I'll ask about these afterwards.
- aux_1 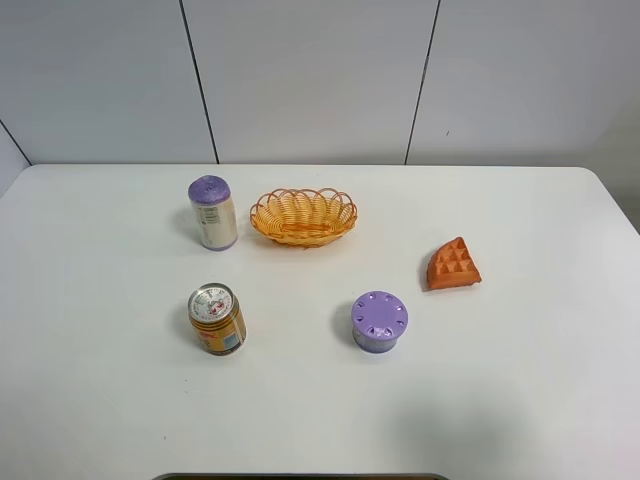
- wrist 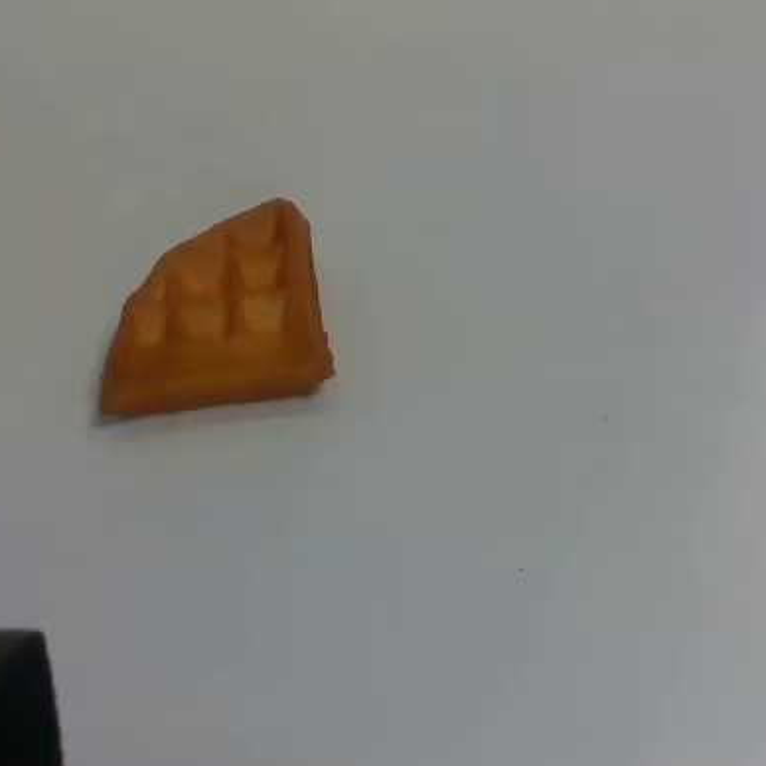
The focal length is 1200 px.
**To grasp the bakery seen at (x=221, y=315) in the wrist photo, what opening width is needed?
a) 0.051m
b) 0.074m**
b)

